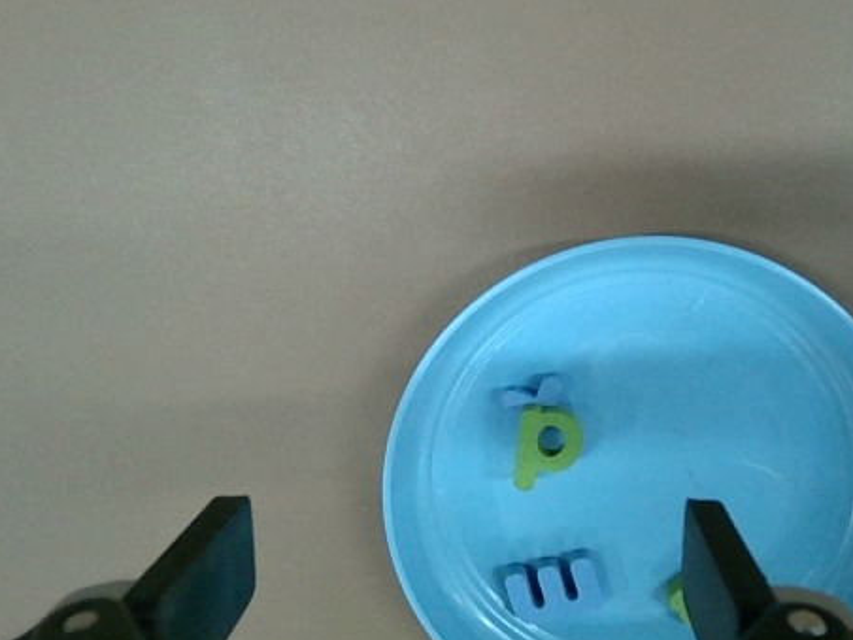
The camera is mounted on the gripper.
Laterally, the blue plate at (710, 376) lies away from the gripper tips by 87 mm to the right.
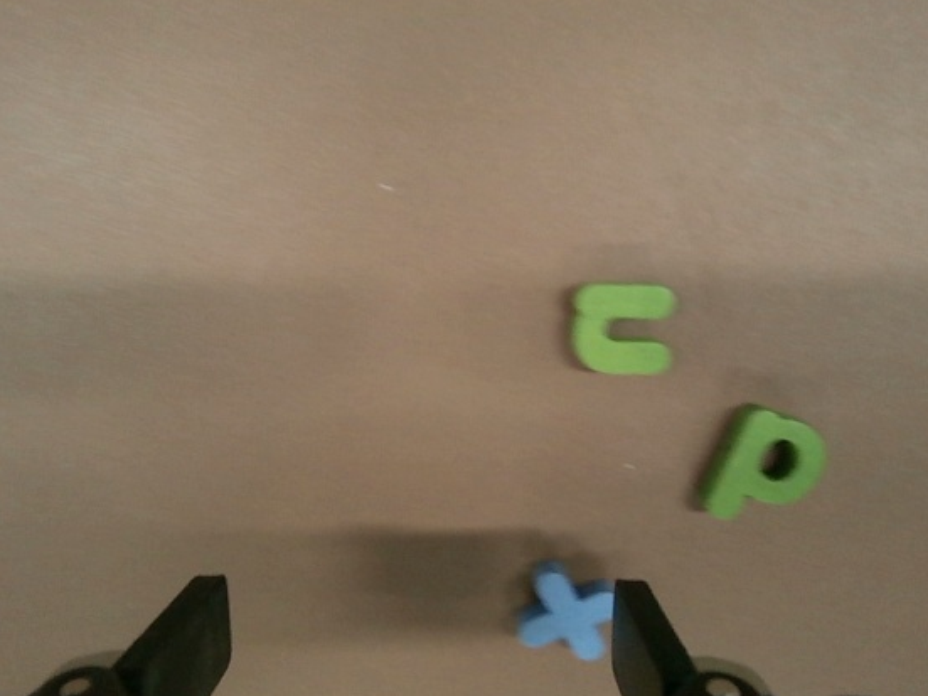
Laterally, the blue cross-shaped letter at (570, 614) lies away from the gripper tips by 41 mm to the right.
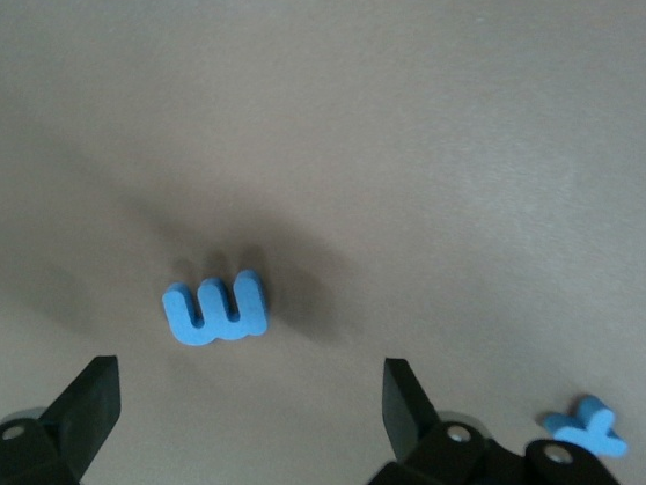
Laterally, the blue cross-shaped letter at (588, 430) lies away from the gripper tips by 135 mm to the right.
